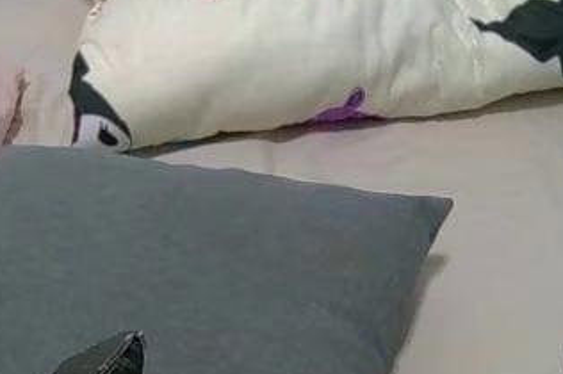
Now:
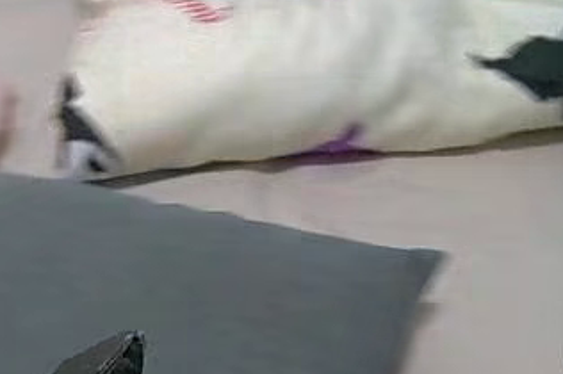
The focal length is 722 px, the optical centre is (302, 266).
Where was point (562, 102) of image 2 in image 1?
[560, 61]
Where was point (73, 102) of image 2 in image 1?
[82, 78]
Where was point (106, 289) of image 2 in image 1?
[123, 240]
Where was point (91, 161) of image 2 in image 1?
[102, 134]
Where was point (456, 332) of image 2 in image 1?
[464, 281]
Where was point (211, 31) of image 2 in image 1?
[215, 5]
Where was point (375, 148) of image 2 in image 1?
[379, 114]
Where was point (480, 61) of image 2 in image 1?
[478, 25]
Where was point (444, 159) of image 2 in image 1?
[447, 123]
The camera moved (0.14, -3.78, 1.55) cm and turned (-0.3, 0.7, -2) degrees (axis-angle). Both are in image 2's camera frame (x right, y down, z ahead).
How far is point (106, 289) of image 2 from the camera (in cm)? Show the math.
Same point in image 1: (123, 240)
Lens distortion: small
Without the rotation = (123, 240) rotated by (0.3, -0.7, 2) degrees = (115, 230)
Shift in y = 230 − 289 = -59 px
Pixels from centre = 230 − 266 = -36 px
Depth = (focal length × move down − pixels from centre × move ahead) ÷ shift = (722 × (-3.78) − (-36) × 1.55) ÷ (-59) = (-2729.16 − (-55.8)) ÷ (-59) = -2673.36 ÷ (-59) = 45.3 cm
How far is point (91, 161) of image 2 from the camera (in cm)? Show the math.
Same point in image 1: (102, 134)
Lens distortion: small
Without the rotation = (102, 134) rotated by (0.3, -0.7, 2) degrees = (97, 123)
Shift in y = 123 − 161 = -38 px
Pixels from centre = 123 − 266 = -143 px
Depth = (focal length × move down − pixels from centre × move ahead) ÷ shift = (722 × (-3.78) − (-143) × 1.55) ÷ (-38) = (-2729.16 − (-221.65)) ÷ (-38) = -2507.51 ÷ (-38) = 66.0 cm
